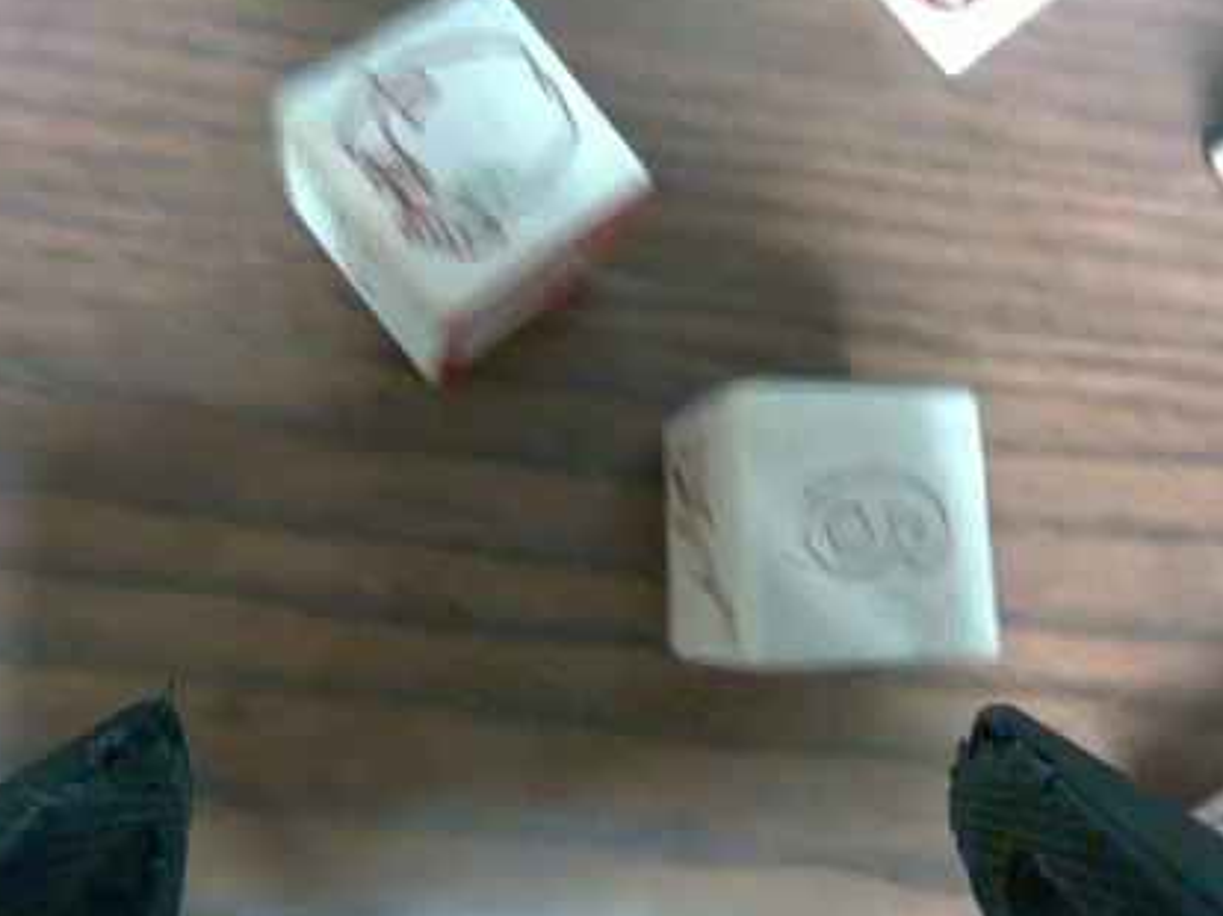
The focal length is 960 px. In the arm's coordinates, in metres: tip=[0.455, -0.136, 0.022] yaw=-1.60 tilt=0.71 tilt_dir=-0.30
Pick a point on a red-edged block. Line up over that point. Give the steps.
Red-edged block: pixel (465, 169)
Spot straight below the gripper: (513, 728)
Error right in the image ≈ -0.012 m
Error up in the image ≈ 0.062 m
Image right, in the arm's axes = (cos(yaw), sin(yaw)) = (cos(-1.60), sin(-1.60)) = (-0.029, -1.000)
Image up, in the arm's axes = (-sin(yaw), cos(yaw)) = (1.000, -0.029)
Move = error right * image right + error up * image up = -0.012 * (-0.029, -1.000) + 0.062 * (1.000, -0.029) = (0.062, 0.010) m
Target = tip + move = (0.455, -0.136) + (0.062, 0.010) = (0.517, -0.126) m
Distance to move = sqrt(0.062^2 + 0.010^2) = 0.063 m
Lined up before moving (within 0.02 m)? 0.063 >= 0.02, so no
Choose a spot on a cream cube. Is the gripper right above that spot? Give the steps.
Cream cube: pixel (834, 521)
Spot straight below the gripper: (513, 728)
Error right in the image ≈ 0.030 m
Error up in the image ≈ 0.025 m
Image right, in the arm's axes = (cos(yaw), sin(yaw)) = (cos(-1.60), sin(-1.60)) = (-0.029, -1.000)
Image up, in the arm's axes = (-sin(yaw), cos(yaw)) = (1.000, -0.029)
Move = error right * image right + error up * image up = 0.030 * (-0.029, -1.000) + 0.025 * (1.000, -0.029) = (0.024, -0.031) m
Target = tip + move = (0.455, -0.136) + (0.024, -0.031) = (0.479, -0.167) m
Distance to move = sqrt(0.024^2 + (-0.031)^2) = 0.039 m
Lined up (within 0.02 m)? 0.039 >= 0.02, so no
